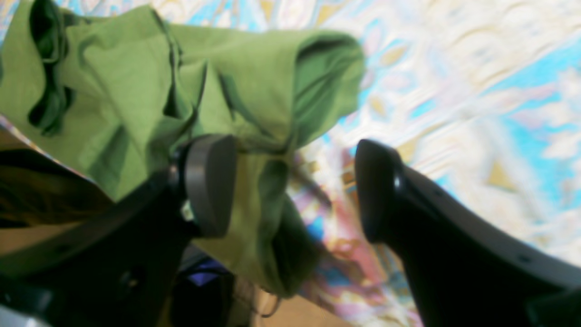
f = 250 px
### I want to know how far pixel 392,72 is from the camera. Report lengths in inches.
6.1

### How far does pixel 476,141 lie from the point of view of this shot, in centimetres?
13.7

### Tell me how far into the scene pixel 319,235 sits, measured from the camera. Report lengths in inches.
6.6

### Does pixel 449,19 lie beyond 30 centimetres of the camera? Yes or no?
no

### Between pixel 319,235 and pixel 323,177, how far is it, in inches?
1.5

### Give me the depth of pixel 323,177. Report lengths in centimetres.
16.7

